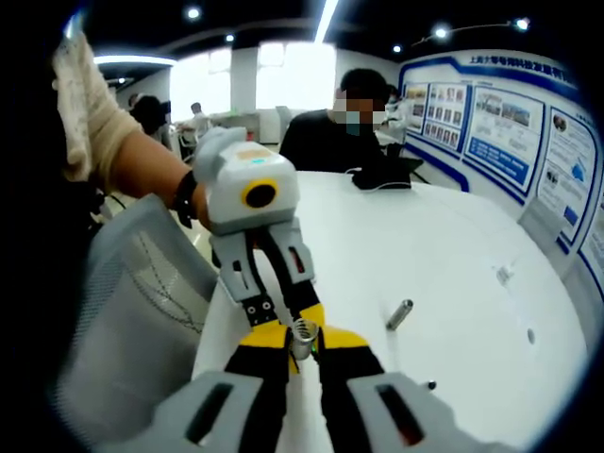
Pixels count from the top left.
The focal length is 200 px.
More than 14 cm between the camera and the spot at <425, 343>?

Yes.

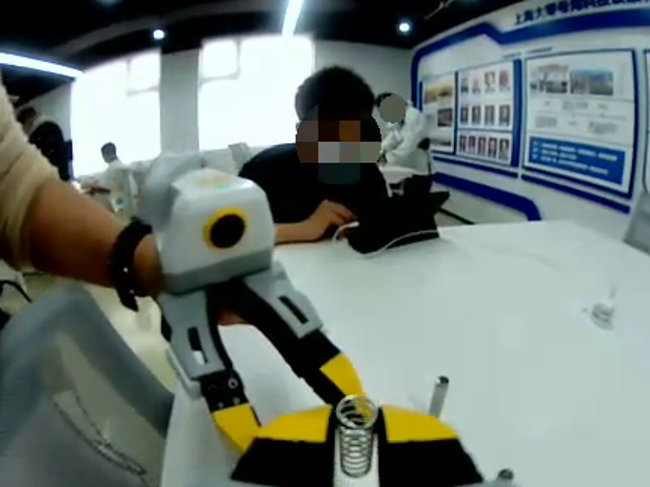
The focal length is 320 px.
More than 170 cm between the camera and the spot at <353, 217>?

No.

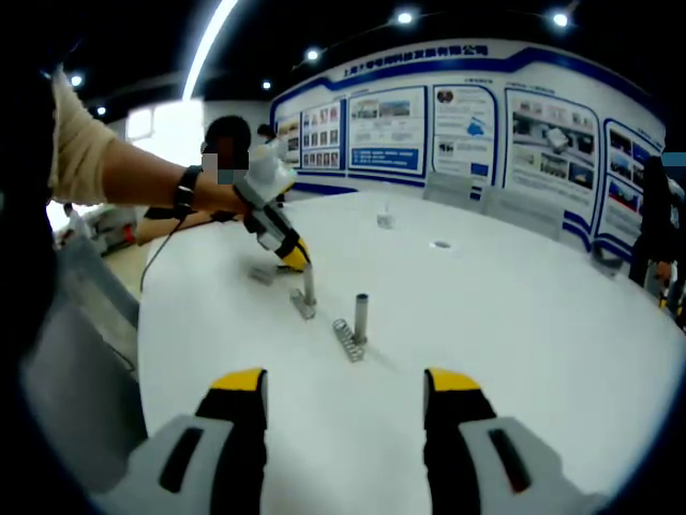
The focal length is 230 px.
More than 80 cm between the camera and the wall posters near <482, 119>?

Yes.

